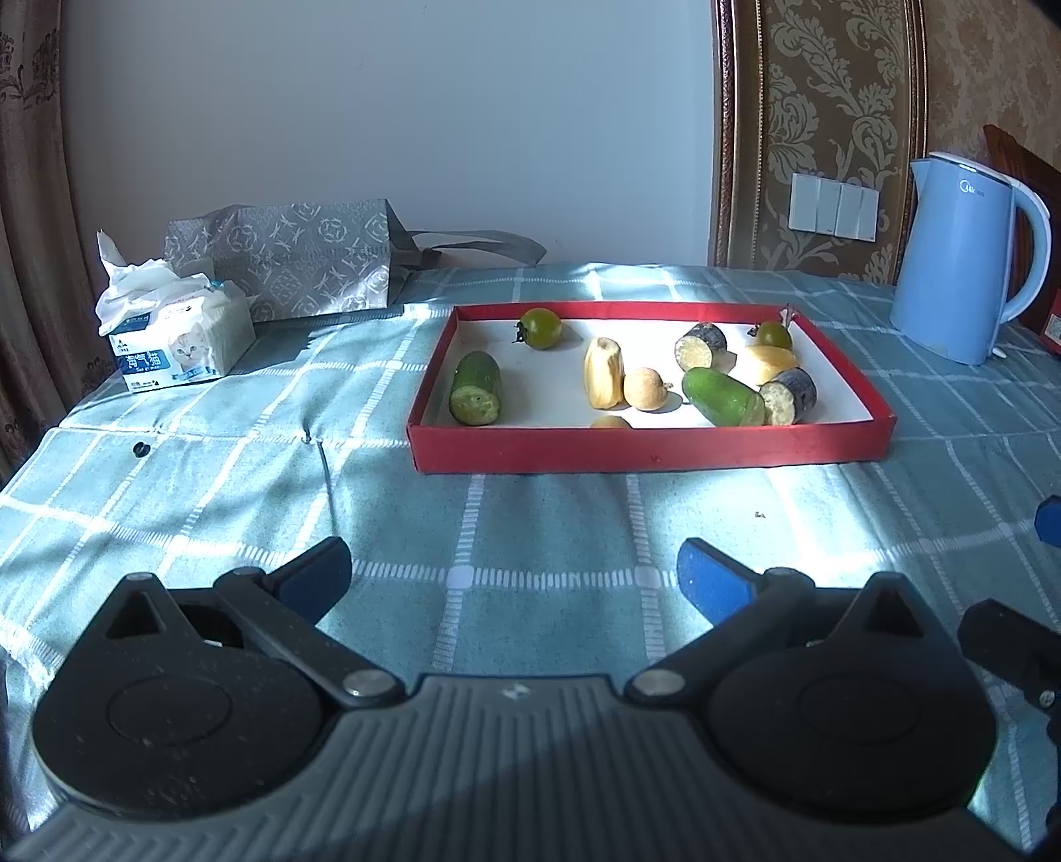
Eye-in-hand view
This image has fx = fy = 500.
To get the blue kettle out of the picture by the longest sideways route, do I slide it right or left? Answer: left
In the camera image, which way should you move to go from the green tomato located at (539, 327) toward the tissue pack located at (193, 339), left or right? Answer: left
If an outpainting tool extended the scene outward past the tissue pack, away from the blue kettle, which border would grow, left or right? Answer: left
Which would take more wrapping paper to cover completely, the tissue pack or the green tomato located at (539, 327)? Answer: the tissue pack
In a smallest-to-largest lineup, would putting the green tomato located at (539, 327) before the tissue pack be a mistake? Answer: no
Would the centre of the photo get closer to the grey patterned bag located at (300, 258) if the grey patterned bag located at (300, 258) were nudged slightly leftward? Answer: no
